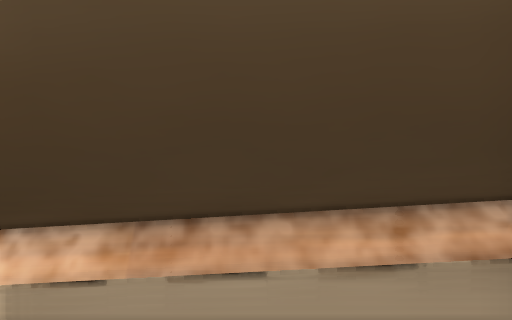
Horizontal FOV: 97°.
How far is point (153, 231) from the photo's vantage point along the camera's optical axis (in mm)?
350

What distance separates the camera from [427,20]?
7.8cm

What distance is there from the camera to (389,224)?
1.109 ft

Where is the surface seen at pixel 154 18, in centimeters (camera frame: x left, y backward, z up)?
(3.3, -7.3, 4.6)

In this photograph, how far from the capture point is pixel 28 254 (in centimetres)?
34.4

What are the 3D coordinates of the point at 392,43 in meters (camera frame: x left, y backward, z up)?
(-0.052, -0.086, 0.044)

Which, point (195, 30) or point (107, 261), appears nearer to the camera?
point (195, 30)

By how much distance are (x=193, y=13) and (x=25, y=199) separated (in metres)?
0.284

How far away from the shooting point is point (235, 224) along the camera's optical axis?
349mm

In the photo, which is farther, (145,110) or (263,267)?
(263,267)

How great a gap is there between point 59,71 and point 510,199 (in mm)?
537

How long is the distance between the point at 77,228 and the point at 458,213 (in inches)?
23.19

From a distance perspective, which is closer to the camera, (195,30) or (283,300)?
(283,300)

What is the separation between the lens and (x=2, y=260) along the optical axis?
342 millimetres

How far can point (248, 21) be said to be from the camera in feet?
0.247

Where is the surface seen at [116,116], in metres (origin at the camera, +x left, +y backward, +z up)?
(0.073, -0.117, 0.023)

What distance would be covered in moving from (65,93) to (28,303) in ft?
0.272

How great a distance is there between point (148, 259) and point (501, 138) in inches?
16.09

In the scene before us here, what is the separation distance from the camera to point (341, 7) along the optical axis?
7.3 centimetres

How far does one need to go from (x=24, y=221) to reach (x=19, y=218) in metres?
0.022

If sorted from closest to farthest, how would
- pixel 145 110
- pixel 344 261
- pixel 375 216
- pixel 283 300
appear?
pixel 283 300 < pixel 145 110 < pixel 344 261 < pixel 375 216

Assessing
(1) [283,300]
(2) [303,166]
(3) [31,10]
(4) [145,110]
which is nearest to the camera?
(1) [283,300]

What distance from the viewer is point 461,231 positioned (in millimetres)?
329
